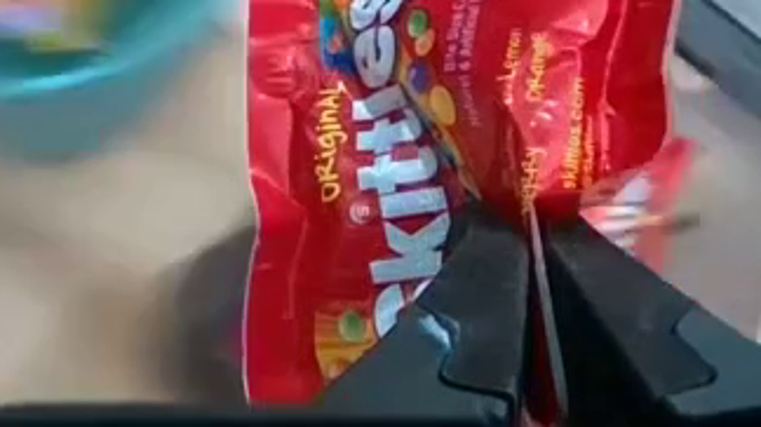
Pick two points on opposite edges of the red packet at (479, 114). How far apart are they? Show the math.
Actual size ≈ 6.5 cm
Opposite edges: (249, 113), (667, 116)
Apparent size = √((667 − 249)² + (116 − 113)²) = 418 px
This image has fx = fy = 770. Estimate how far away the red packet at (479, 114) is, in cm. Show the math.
Depth = focal length × actual size ÷ apparent size = 770 × 6.5 ÷ 418 = 12.0 cm
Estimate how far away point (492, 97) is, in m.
0.104
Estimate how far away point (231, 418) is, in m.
0.034
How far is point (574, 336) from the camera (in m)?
0.081
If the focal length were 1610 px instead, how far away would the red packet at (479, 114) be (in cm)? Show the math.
Depth = focal length × actual size ÷ apparent size = 1610 × 6.5 ÷ 418 = 25.0 cm
